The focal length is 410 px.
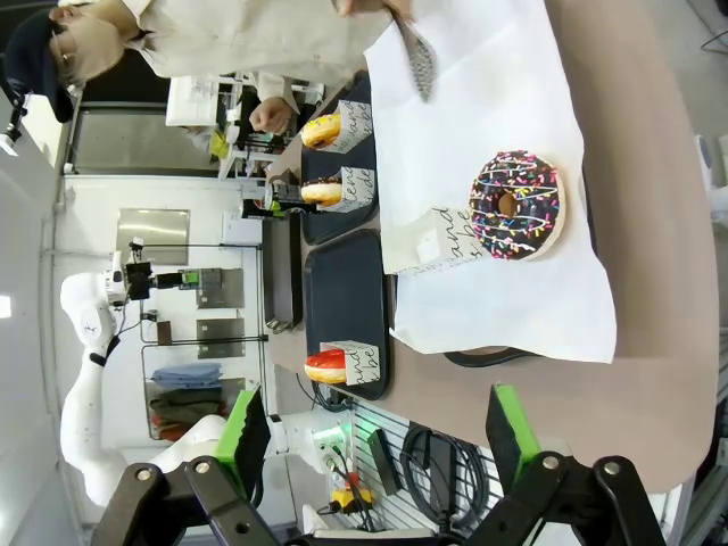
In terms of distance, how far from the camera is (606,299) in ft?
0.824

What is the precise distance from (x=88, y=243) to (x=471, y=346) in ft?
13.743

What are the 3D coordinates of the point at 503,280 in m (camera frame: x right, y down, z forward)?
(0.132, -0.001, 0.377)

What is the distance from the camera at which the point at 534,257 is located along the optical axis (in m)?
0.315

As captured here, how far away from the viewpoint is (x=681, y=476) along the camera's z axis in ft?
0.696

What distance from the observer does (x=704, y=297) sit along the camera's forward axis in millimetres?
212

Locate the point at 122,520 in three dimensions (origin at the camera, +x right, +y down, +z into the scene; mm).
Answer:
(-54, 53, 69)

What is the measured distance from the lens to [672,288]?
0.235 m

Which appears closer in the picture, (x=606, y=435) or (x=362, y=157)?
(x=606, y=435)

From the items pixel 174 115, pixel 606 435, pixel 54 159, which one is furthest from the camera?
pixel 54 159

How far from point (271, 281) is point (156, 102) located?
3817 mm

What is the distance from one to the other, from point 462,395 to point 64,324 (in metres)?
4.145

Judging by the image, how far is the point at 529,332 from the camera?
0.329 m

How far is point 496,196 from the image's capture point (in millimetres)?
336

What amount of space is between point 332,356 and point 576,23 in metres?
0.534

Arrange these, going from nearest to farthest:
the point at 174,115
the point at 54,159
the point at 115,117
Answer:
the point at 174,115, the point at 54,159, the point at 115,117

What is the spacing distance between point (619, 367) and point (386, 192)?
0.341 meters

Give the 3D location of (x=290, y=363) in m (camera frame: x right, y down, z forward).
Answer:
(-0.187, 0.207, 1.014)

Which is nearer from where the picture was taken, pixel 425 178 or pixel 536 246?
pixel 536 246

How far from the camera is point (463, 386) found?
44.3 cm

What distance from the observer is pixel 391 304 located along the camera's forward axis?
57.7cm

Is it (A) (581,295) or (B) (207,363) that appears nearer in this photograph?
(A) (581,295)

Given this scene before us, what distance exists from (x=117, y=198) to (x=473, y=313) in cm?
419.5
